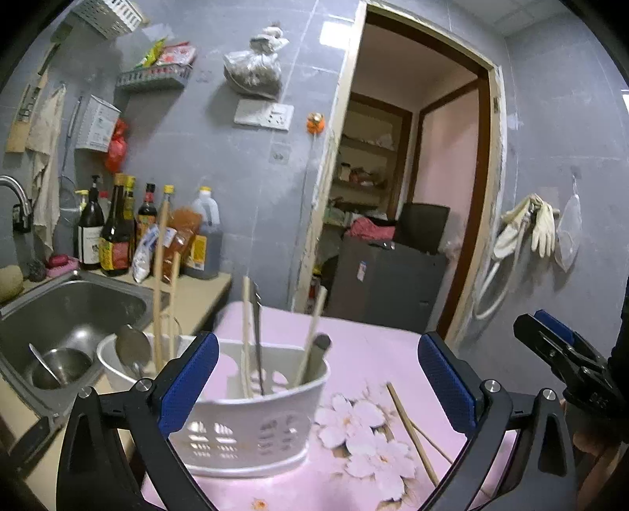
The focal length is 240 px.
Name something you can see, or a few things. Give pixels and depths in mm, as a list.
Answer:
- pink tablecloth [365,353]: 436 mm

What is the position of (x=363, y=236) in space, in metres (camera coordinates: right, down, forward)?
(0.357, -0.220, 1.799)

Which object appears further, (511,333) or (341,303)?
(341,303)

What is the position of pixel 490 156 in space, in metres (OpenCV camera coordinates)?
(0.773, -0.483, 0.779)

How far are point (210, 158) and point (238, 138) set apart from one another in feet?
0.34

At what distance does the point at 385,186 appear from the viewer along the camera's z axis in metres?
2.02

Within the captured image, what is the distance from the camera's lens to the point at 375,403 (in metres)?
0.30

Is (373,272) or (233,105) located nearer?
(233,105)

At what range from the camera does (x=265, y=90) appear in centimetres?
56.2

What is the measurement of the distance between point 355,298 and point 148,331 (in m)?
1.10

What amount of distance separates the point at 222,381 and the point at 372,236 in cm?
163.6

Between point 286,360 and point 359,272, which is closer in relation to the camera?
point 286,360

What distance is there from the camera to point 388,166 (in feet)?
6.51

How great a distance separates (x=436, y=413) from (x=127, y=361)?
400mm

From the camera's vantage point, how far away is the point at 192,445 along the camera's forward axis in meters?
0.13

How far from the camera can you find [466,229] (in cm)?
93.4

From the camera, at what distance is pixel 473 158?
106.9cm

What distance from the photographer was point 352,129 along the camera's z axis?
6.229ft
